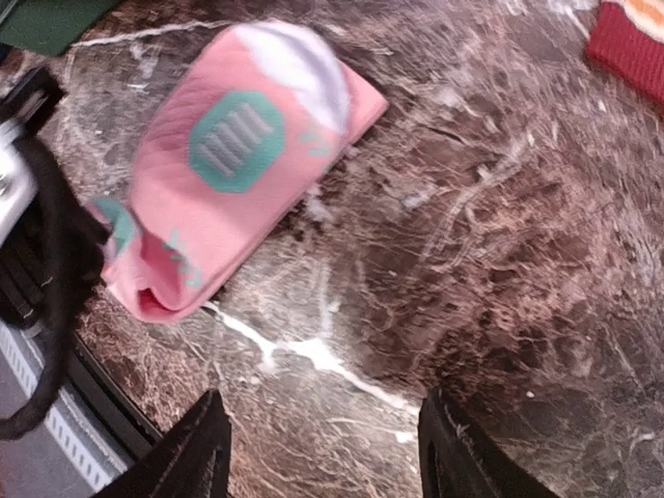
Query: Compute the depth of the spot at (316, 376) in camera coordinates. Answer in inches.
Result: The depth is 6.3 inches.
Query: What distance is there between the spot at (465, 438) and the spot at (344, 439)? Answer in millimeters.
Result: I get 99 millimeters.
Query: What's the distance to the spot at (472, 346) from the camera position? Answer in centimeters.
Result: It's about 14.0 centimeters away.
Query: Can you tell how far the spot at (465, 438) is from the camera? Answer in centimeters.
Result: The spot at (465, 438) sits about 7.1 centimeters away.
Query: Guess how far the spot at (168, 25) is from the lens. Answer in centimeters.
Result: Looks like 20.2 centimeters.
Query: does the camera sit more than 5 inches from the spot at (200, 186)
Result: Yes.
